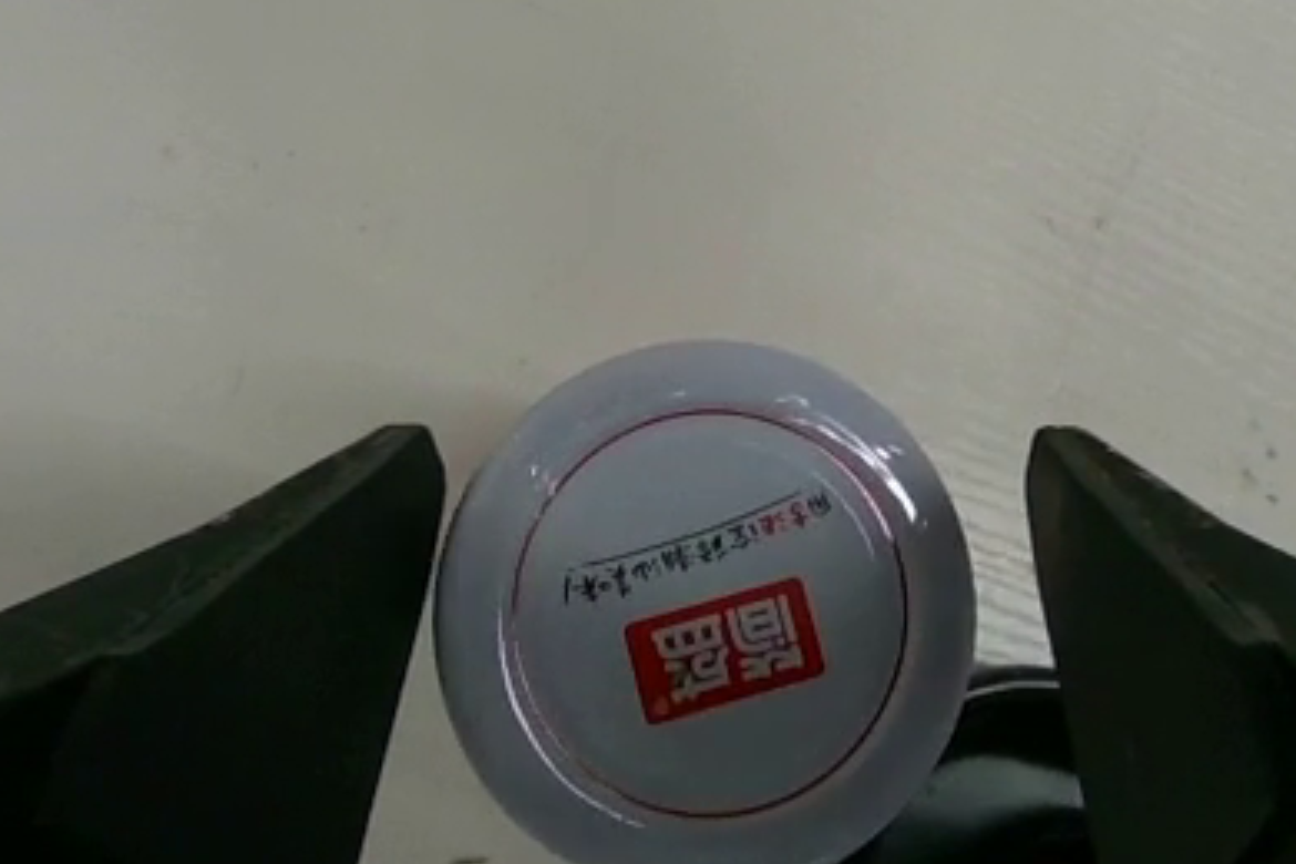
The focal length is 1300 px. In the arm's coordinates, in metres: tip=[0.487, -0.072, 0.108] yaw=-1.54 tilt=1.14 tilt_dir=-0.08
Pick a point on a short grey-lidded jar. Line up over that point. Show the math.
Short grey-lidded jar: pixel (702, 609)
Spot straight below the gripper: (728, 459)
Offset right in the picture ≈ -0.003 m
Offset up in the picture ≈ -0.017 m
Picture right, in the arm's axes = (cos(yaw), sin(yaw)) = (cos(-1.54), sin(-1.54)) = (0.031, -1.000)
Picture up, in the arm's axes = (-sin(yaw), cos(yaw)) = (1.000, 0.031)
Move = offset right * picture right + offset up * picture up = -0.003 * (0.031, -1.000) + (-0.017) * (1.000, 0.031) = (-0.017, 0.002) m
Target = tip + move = (0.487, -0.072) + (-0.017, 0.002) = (0.470, -0.070) m
Distance to move = sqrt((-0.017)^2 + 0.002^2) = 0.017 m
Already lined up (within 0.02 m)? 0.017 < 0.02, so yes
